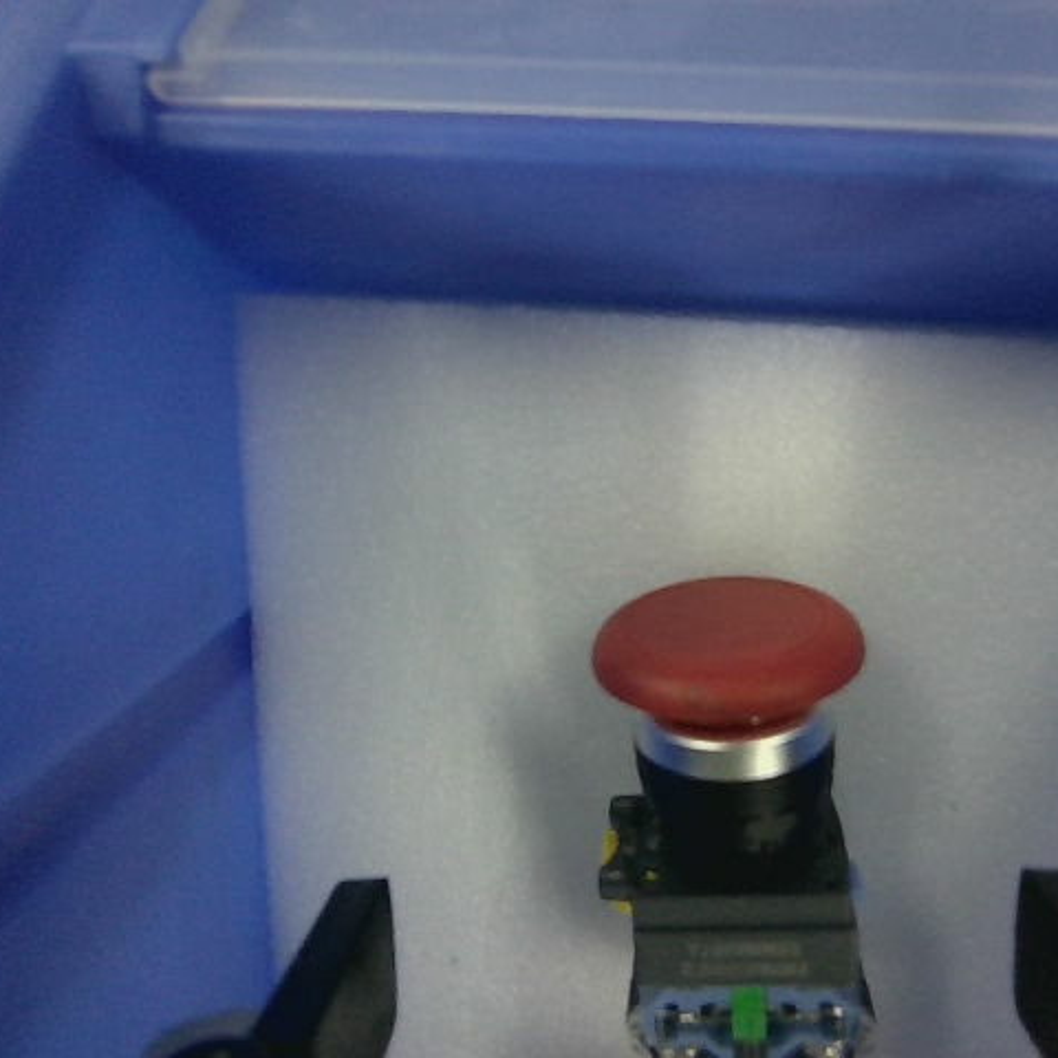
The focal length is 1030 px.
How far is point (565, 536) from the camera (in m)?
0.169
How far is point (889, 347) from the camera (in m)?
0.158
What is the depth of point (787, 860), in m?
0.148
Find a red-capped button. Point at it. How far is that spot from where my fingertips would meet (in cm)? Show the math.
Where the fingertips would meet: pixel (699, 898), depth ~ 16.0 cm
Red-capped button: pixel (730, 657), depth ~ 14.2 cm
Forward = object depth - fingertip depth = 14.2 - 16.0 = -1.8 cm
Right of the fingertips ~ 0.3 cm
Down from the fingertips ~ -4.0 cm
Distance = sqrt(forward**2 + right**2 + down**2) = sqrt((-1.8)**2 + 0.3**2 + (-4.0)**2) = 4.4 cm
